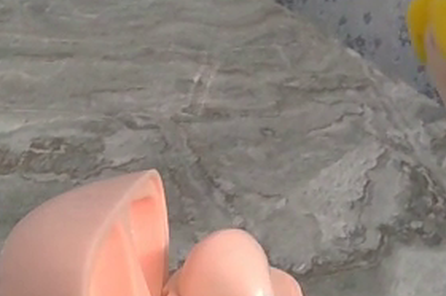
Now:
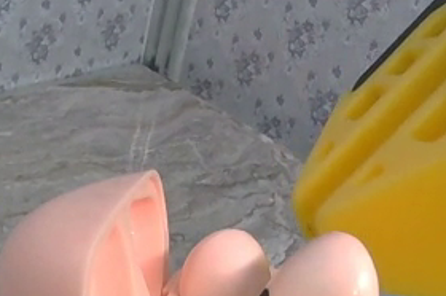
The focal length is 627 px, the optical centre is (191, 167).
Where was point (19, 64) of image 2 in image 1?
out of view
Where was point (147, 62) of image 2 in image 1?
out of view
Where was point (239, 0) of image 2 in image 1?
out of view
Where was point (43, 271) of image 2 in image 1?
on the gripper
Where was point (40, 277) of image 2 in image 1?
on the gripper
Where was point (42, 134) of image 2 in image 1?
[127, 21]
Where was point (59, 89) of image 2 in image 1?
out of view
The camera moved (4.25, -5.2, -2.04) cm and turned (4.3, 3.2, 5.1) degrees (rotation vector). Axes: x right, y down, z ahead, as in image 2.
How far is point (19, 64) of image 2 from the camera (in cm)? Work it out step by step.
Same point in image 1: out of view, so can't triangulate
Depth by eye ≈ 68.8 cm
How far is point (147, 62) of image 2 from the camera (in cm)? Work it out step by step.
Same point in image 1: out of view, so can't triangulate
Depth by eye ≈ 85.9 cm
